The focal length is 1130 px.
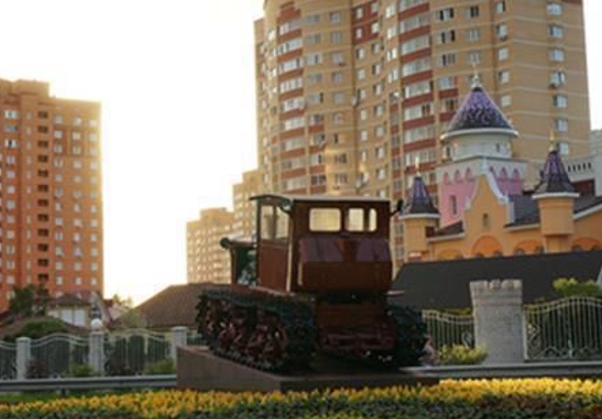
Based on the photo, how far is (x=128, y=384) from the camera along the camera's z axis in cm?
3001

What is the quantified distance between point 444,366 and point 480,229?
34.9m

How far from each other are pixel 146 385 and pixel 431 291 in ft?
74.0

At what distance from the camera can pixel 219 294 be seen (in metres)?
19.3

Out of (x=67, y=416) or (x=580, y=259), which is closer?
(x=67, y=416)

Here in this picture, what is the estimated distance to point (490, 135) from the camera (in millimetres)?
68810

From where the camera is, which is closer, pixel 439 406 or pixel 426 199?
pixel 439 406

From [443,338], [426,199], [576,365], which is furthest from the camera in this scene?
[426,199]

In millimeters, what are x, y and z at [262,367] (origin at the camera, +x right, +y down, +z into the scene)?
(-591, 2354, 16970)

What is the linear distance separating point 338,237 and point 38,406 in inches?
222

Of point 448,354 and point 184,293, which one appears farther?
point 184,293

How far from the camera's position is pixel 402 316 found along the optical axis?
17575mm

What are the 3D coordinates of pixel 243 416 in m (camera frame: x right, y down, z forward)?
(-0.56, 1.98, 10.89)

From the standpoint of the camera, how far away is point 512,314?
109 ft

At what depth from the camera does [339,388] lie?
15622 millimetres

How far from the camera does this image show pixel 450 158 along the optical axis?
70071 mm

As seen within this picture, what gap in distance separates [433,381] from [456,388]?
2.19 m

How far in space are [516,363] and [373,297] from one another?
45.9 feet

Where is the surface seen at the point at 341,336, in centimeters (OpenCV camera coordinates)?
(59, 190, 1721)

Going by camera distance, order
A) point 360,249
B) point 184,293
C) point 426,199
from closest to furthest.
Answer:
point 360,249
point 184,293
point 426,199

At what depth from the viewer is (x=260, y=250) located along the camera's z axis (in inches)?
737

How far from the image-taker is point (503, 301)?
33.1 m

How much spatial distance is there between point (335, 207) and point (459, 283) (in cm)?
3309
